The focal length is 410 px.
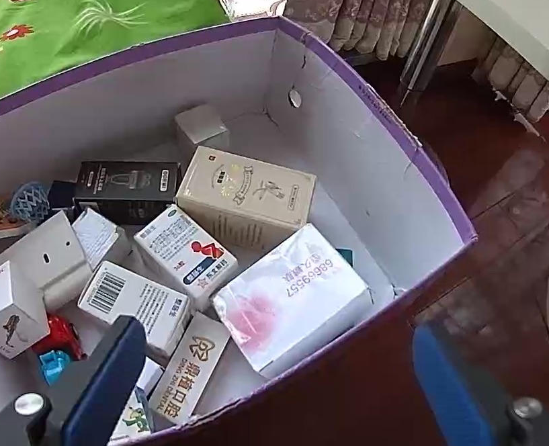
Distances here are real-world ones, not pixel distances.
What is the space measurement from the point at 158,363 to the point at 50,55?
0.250 meters

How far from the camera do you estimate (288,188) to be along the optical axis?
30.4 centimetres

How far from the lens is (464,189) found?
3.648ft

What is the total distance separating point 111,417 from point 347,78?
0.273 metres

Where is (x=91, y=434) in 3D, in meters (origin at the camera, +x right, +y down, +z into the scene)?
(-0.039, 0.045, 0.074)

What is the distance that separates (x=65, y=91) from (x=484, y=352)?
96.2cm

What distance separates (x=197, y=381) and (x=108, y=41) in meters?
0.262

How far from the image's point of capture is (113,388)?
89 mm

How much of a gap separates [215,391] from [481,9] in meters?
0.328

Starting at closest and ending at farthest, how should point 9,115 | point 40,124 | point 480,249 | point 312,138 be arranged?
point 9,115
point 40,124
point 312,138
point 480,249

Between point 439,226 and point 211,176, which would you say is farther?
point 211,176

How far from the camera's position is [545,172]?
1215 millimetres

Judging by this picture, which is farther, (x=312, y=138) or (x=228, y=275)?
(x=312, y=138)

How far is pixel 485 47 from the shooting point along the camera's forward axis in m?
1.197

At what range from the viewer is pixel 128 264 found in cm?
30.5

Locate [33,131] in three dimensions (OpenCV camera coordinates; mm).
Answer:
(-186, -69, 275)

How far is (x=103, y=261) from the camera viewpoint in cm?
26.9

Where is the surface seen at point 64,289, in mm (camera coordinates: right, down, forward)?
(-148, 48, 263)

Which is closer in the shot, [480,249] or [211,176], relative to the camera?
[211,176]

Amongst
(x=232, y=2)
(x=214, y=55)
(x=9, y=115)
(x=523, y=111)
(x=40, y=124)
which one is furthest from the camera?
(x=523, y=111)

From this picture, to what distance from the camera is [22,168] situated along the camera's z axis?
0.964ft

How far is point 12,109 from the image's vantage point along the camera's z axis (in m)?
0.248

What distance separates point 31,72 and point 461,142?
1240 millimetres
